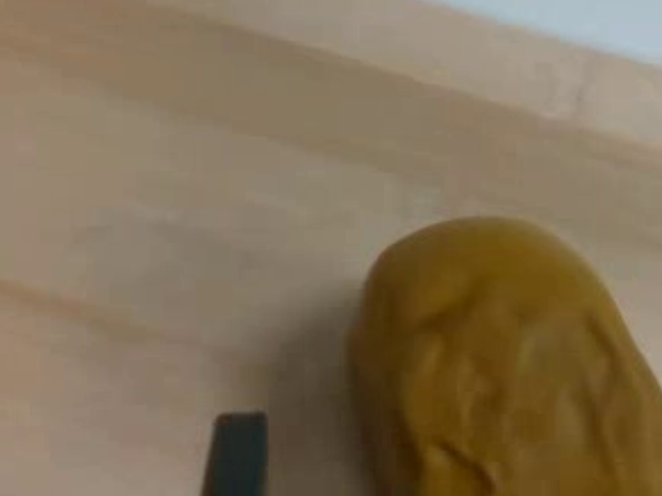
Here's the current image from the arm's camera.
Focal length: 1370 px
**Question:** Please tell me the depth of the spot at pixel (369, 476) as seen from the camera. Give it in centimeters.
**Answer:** roughly 28.3 cm

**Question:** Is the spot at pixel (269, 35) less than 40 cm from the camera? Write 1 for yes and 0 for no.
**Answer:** 1

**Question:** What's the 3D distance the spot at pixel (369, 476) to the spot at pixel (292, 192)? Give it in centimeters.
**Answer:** roughly 6.3 cm

